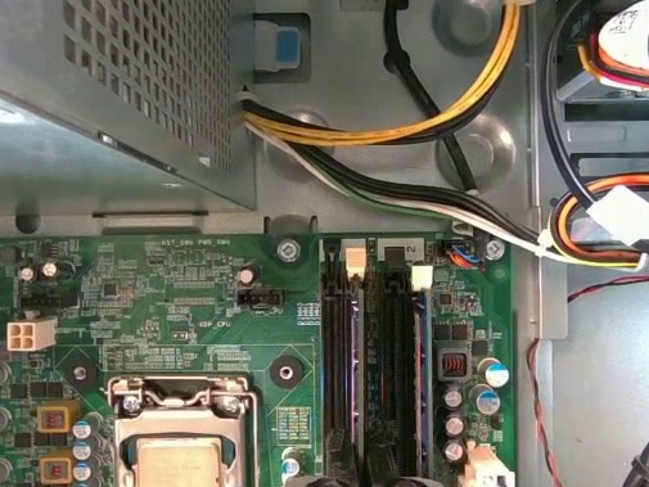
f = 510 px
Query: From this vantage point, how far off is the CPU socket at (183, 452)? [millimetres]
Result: 176 millimetres
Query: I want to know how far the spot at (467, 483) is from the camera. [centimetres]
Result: 16.2 centimetres
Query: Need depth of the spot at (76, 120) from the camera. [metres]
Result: 0.063 metres
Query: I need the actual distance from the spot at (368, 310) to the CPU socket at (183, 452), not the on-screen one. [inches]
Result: 3.2 inches
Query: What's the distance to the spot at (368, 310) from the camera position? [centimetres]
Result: 17.1 centimetres
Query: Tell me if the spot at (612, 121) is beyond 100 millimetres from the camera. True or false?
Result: true
